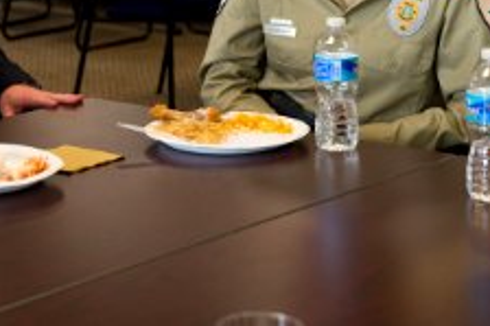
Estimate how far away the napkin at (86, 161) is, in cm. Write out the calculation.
Endpoints: (60, 171), (121, 155)
Physical size ≈ 10.4 cm
Size in pixels = √((121 − 60)² + (171 − 155)²) = 63 px
Focal length ≈ 1430 px
Depth = focal length × physical size / size in pixels = 1430 × 10.4 / 63 = 236.1 cm
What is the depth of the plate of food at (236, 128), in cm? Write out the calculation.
Endpoints: (144, 126), (305, 137)
Physical size ≈ 27.4 cm
Size in pixels = √((305 − 144)² + (137 − 126)²) = 161 px
Depth = focal length × physical size / size in pixels = 1430 × 27.4 / 161 = 243.4 cm
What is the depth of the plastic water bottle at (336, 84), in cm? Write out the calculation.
Endpoints: (336, 15), (336, 152)
Physical size ≈ 23.5 cm
Size in pixels = 152 − 15 = 137 px
Depth = focal length × physical size / size in pixels = 1430 × 23.5 / 137 = 245.3 cm
